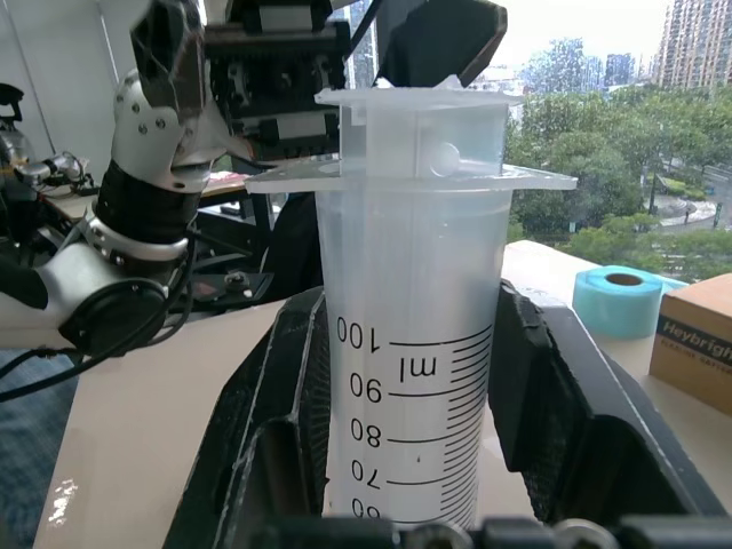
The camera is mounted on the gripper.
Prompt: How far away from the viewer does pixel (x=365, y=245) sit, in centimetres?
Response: 7.4

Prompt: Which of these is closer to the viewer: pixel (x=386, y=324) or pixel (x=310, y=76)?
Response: pixel (x=386, y=324)

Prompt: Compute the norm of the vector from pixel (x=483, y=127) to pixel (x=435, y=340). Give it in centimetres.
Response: 3.5

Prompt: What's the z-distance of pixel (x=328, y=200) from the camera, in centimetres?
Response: 7.9

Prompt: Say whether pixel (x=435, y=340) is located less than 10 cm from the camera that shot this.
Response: yes

